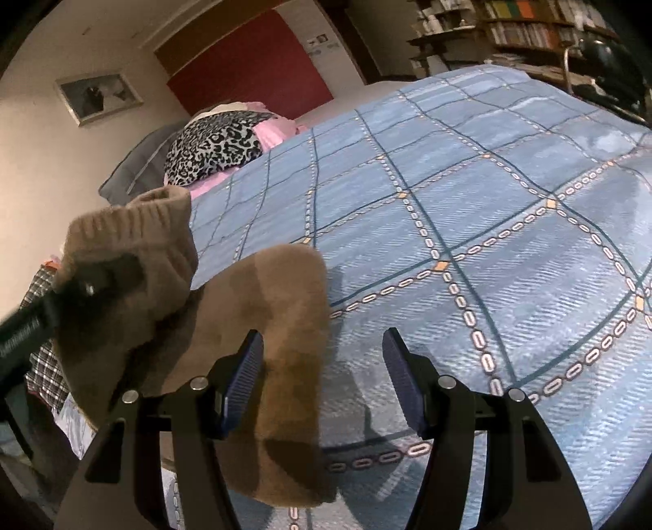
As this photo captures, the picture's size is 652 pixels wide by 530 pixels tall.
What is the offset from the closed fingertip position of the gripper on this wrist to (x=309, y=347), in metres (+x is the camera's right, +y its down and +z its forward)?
(-0.010, 0.013, 0.028)

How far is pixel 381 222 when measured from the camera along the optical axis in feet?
0.87

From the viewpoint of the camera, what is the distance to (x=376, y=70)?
4067 mm

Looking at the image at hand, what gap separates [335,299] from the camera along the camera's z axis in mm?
226

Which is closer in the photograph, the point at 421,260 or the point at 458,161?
the point at 421,260

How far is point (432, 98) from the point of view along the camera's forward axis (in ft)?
1.44

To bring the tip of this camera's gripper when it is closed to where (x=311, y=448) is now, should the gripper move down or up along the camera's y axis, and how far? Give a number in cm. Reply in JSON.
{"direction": "down", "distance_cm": 6.4}

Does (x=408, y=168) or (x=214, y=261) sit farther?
(x=214, y=261)

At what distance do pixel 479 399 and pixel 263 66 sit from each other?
12.134ft

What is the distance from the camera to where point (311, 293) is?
0.19 meters

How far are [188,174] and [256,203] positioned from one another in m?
0.76

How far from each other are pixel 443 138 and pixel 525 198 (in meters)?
0.21

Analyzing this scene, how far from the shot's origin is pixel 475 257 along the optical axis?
0.17 m

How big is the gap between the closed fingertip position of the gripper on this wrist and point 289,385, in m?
0.04

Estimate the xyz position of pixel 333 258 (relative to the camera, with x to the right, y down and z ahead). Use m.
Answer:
(0.011, -0.013, 0.268)

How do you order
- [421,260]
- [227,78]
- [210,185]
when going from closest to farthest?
1. [421,260]
2. [210,185]
3. [227,78]

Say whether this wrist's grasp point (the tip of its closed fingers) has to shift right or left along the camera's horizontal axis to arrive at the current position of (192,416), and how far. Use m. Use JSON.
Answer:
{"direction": "left", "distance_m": 0.039}

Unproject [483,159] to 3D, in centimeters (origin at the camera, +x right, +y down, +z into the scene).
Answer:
(20.1, -13.8, 24.5)

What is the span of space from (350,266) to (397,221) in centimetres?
7.1

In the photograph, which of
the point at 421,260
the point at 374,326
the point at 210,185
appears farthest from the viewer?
the point at 210,185

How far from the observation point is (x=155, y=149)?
1490mm

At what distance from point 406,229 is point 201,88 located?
3.81 m

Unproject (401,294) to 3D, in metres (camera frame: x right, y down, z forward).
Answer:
(0.061, 0.019, 0.190)

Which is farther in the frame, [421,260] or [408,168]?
[408,168]

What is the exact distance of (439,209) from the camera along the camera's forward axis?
23.5 cm

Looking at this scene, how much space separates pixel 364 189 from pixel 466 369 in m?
0.27

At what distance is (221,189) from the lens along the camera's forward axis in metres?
0.65
